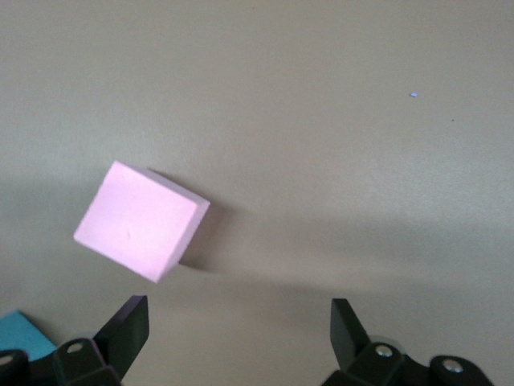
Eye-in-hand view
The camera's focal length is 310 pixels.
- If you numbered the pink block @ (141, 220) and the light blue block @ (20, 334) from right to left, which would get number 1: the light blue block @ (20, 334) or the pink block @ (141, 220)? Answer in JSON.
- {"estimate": "the pink block"}
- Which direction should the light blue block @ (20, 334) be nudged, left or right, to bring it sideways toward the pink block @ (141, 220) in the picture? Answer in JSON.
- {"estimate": "right"}
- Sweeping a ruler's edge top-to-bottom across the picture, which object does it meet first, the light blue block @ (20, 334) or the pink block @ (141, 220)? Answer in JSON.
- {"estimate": "the pink block"}
